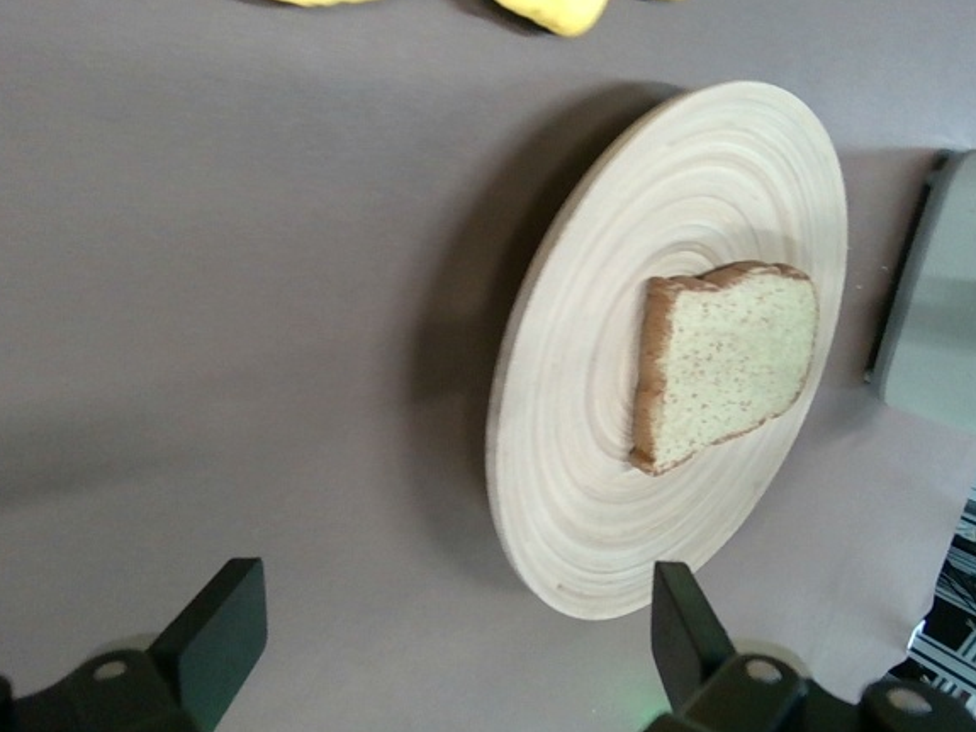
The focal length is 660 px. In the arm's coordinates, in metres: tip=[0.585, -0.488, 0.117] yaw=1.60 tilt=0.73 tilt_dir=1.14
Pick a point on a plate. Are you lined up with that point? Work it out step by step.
Plate: at (722, 177)
Going straight down, the gripper lands at: (275, 425)
Gap right in the image ~ 0.235 m
Gap up in the image ~ 0.072 m
Image right, in the arm's axes = (cos(yaw), sin(yaw)) = (cos(1.60), sin(1.60)) = (-0.029, 1.000)
Image up, in the arm's axes = (-sin(yaw), cos(yaw)) = (-1.000, -0.029)
Move = gap right * image right + gap up * image up = 0.235 * (-0.029, 1.000) + 0.072 * (-1.000, -0.029) = (-0.079, 0.233) m
New position = tip + move = (0.585, -0.488) + (-0.079, 0.233) = (0.506, -0.255) m
Length of the move = sqrt((-0.079)**2 + 0.233**2) = 0.246 m
Lined up (within 0.02 m)? 0.246 >= 0.02, so no
